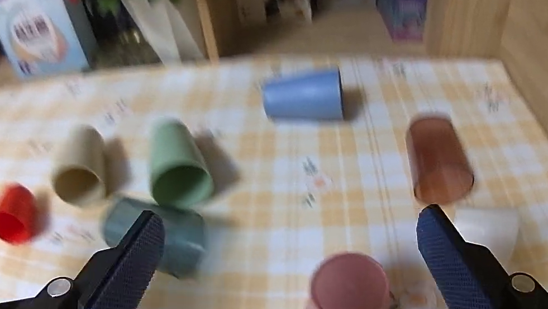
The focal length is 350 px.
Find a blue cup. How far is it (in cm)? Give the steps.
Position in the image: (307, 97)
Edges: (262, 97), (342, 93)
Apparent size = sqrt((342 - 262)^2 + (97 - 93)^2) = 80 px
Physical size: about 10.6 cm
Distance = focal length * physical size / apparent size = 350 * 10.6 / 80 = 46.4 cm
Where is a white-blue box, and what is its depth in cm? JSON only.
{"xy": [46, 36], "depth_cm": 66.7}
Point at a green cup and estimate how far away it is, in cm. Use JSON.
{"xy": [180, 175], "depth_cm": 41.4}
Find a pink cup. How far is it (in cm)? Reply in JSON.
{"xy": [347, 306], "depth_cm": 19.6}
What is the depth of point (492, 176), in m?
0.383
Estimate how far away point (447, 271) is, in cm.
8.7
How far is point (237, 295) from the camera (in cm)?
30.5
